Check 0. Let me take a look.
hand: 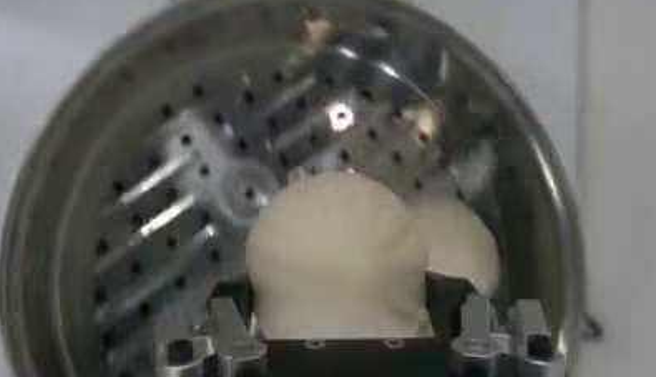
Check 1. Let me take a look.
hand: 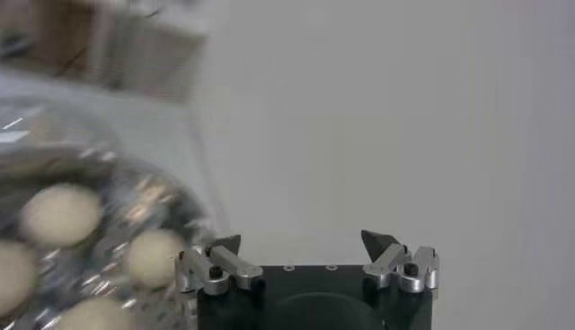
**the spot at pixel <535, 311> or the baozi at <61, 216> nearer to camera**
spot at pixel <535, 311>

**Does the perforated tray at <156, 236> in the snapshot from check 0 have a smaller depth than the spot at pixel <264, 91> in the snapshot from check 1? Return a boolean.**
True

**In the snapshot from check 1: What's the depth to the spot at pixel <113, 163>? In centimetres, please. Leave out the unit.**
40.7

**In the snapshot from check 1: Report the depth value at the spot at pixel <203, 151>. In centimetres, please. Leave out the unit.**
78.6

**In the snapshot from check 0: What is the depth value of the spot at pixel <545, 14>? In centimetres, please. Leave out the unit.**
58.6

